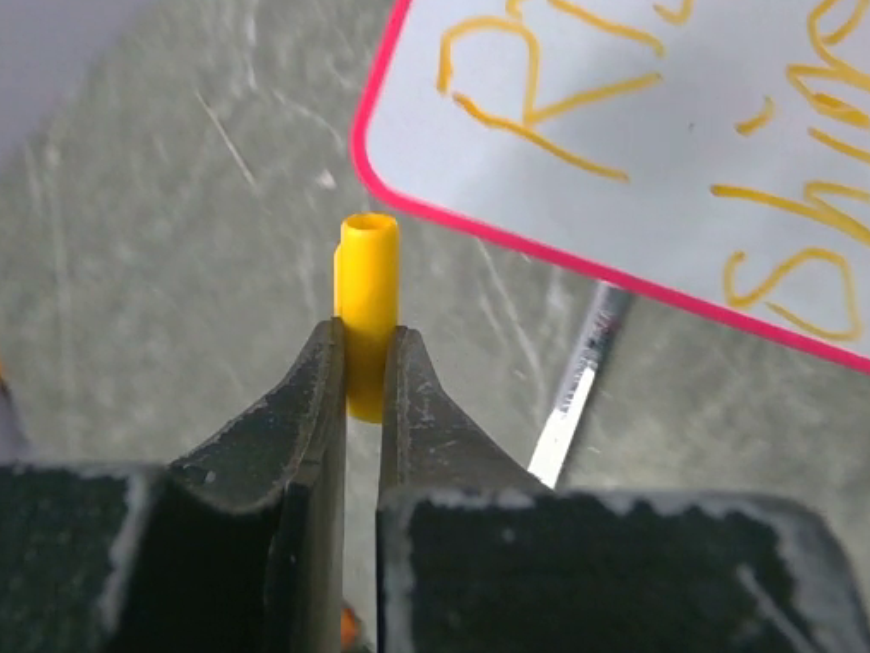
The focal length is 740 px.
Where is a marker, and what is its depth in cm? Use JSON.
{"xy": [365, 256], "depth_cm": 13.9}
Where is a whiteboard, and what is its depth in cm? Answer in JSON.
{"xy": [749, 84], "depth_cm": 29.0}
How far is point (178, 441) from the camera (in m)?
0.518
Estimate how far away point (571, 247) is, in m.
0.281
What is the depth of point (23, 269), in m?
0.635
